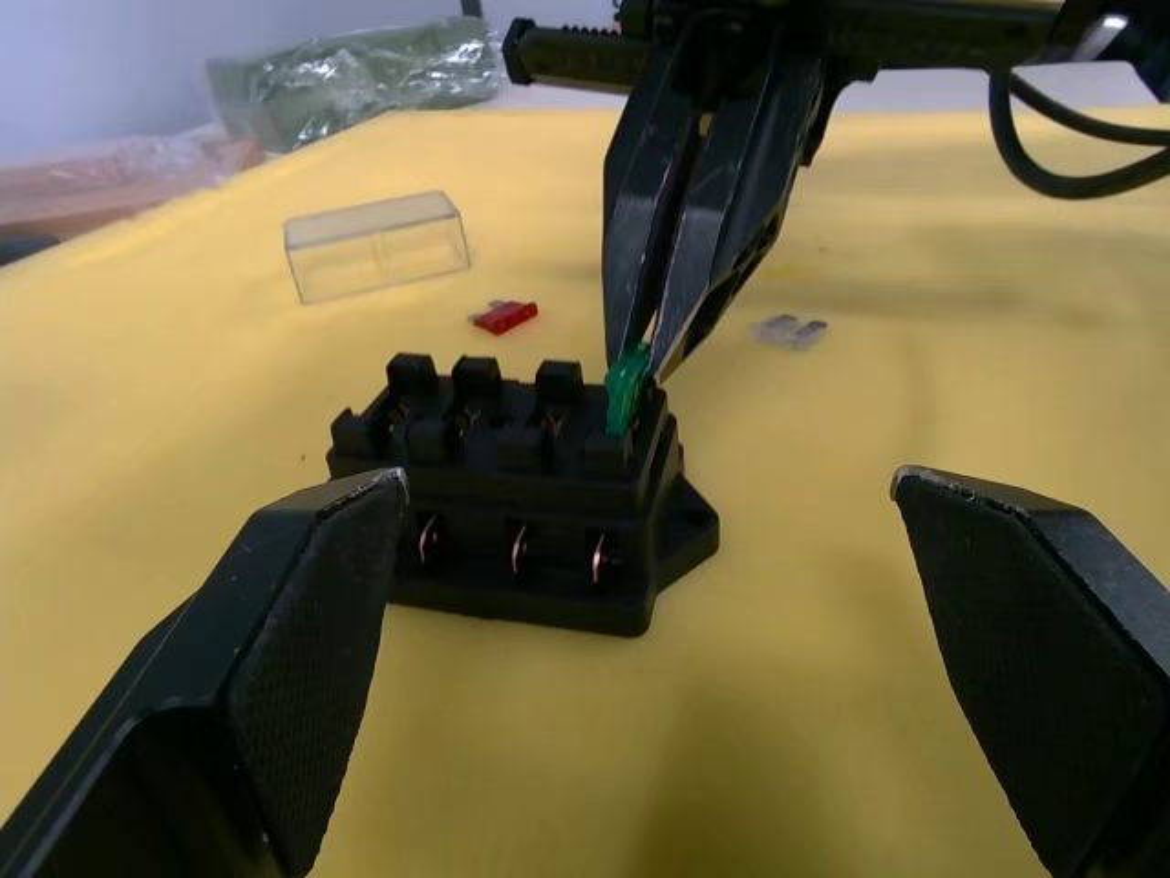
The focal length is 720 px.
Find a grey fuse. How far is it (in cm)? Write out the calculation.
Location: (790, 331)
Edges: (753, 324), (819, 337)
Span in pixels = sqrt((819 - 753)^2 + (337 - 324)^2) = 67 px
Actual span: about 2.0 cm
Depth = focal length * actual span / span in pixels = 720 * 2.0 / 67 = 21.5 cm
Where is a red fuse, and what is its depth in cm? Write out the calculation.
Location: (505, 317)
Edges: (478, 326), (533, 302)
Span in pixels = sqrt((533 - 478)^2 + (326 - 302)^2) = 60 px
Actual span: about 2.1 cm
Depth = focal length * actual span / span in pixels = 720 * 2.1 / 60 = 25.2 cm
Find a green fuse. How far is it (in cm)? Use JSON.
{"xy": [627, 390], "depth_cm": 13.1}
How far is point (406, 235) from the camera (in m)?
0.28
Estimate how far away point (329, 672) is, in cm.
7.3
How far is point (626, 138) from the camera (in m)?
0.13
